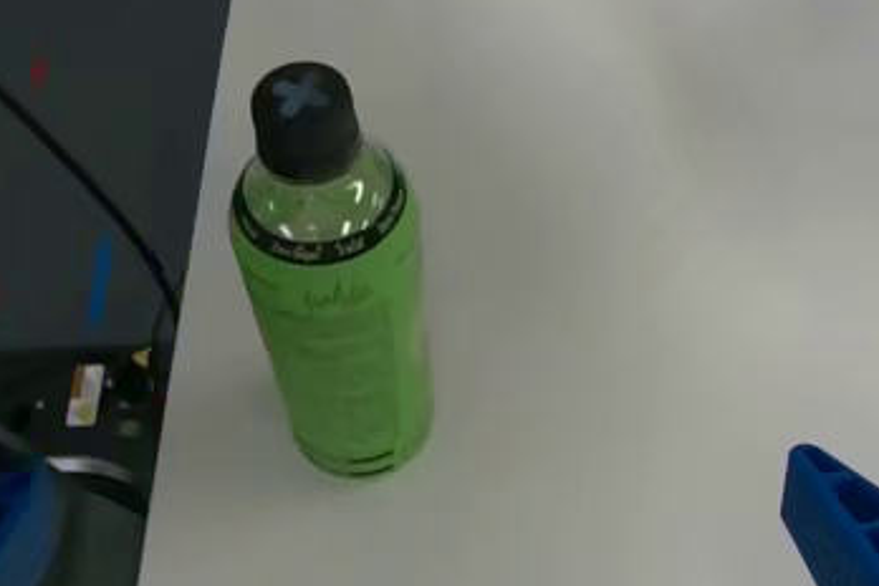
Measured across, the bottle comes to 6 cm.
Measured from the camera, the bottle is 31 cm away.
